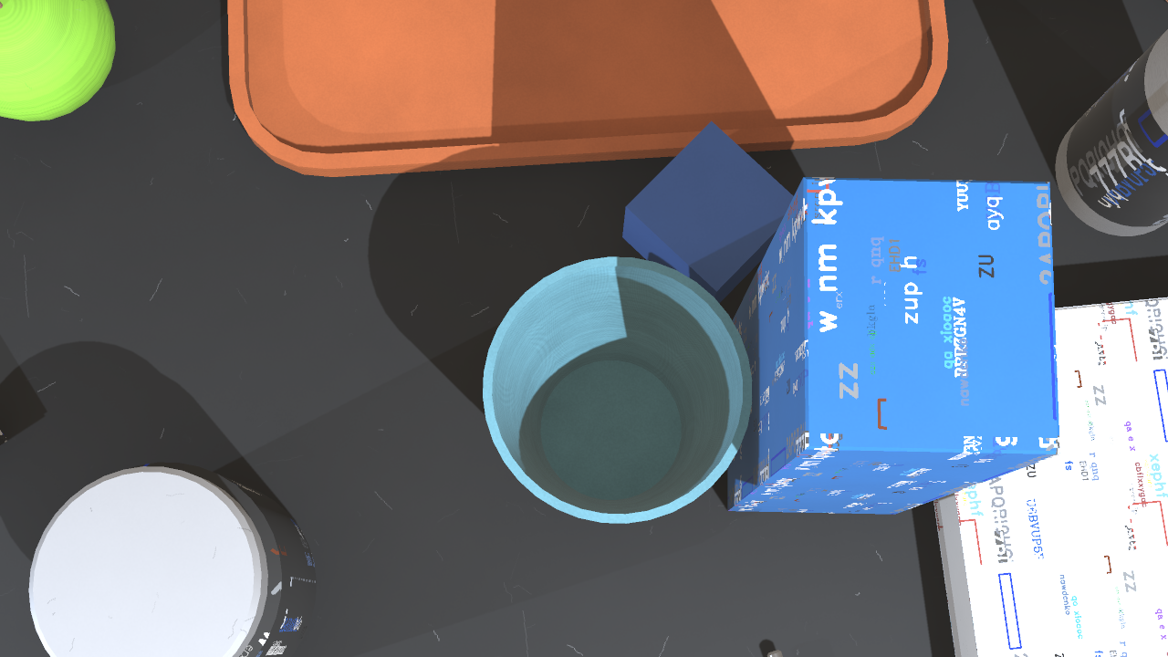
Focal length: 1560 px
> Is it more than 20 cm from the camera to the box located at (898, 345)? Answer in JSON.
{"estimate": true}
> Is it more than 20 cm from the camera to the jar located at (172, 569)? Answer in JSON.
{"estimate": true}
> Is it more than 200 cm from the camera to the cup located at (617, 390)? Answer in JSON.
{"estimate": false}
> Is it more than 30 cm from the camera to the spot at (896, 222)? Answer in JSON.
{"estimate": true}
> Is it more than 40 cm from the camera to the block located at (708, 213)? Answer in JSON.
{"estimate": true}
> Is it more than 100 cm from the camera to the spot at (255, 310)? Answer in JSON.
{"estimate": false}
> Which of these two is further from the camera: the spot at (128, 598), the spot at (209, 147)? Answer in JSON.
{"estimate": "spot at (209, 147)"}
